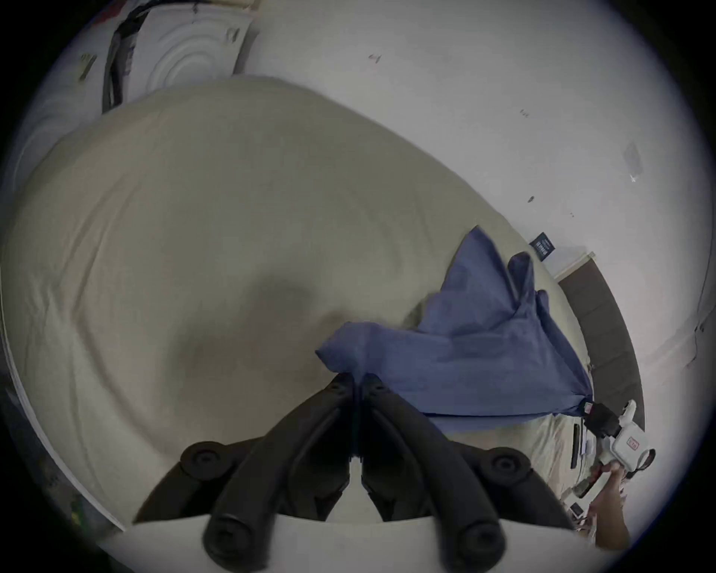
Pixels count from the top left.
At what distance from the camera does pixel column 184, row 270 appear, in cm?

12.4 centimeters.

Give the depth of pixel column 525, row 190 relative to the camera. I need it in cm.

76.4 centimeters.

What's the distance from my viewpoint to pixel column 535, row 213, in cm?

82.2 centimeters.

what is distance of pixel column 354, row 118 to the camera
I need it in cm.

54.1 centimeters.

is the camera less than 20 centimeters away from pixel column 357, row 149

No.

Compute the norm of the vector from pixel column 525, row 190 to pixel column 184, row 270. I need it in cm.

124.6 centimeters.

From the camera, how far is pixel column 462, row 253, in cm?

31.2 centimeters.

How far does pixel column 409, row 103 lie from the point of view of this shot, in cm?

65.2 centimeters.

